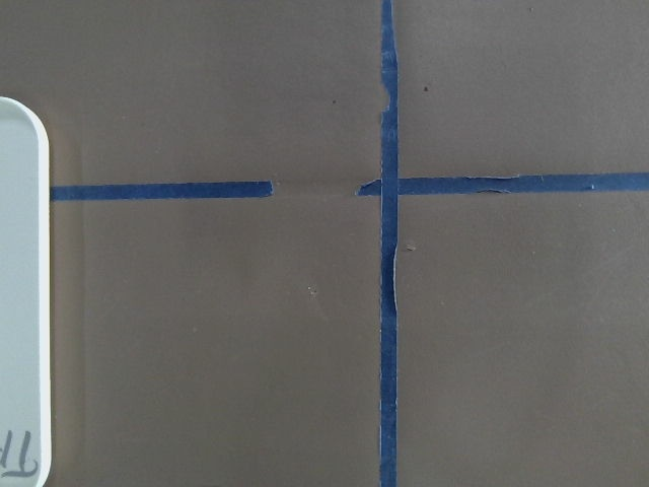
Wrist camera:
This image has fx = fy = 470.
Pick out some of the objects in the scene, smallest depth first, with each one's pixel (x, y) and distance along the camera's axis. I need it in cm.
- blue tape strip: [627, 181], 26.3 cm
- blue tape strip: [389, 69], 28.1 cm
- blue tape strip: [230, 189], 29.5 cm

